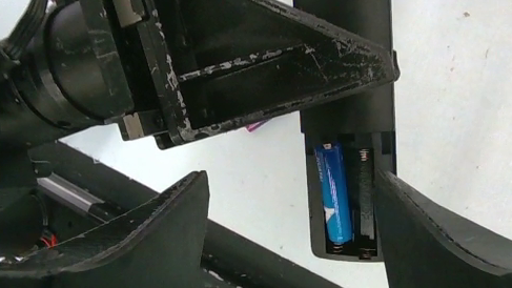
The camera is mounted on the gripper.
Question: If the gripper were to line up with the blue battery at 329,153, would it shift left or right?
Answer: Right

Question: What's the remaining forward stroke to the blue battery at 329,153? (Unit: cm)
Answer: 1.4 cm

